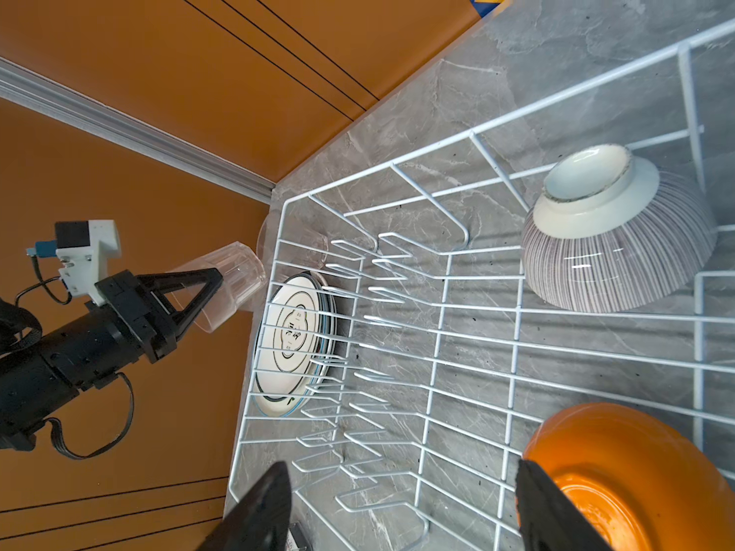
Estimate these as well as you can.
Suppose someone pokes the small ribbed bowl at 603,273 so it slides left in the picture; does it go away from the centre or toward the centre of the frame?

toward the centre

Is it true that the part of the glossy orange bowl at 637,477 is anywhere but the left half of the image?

yes

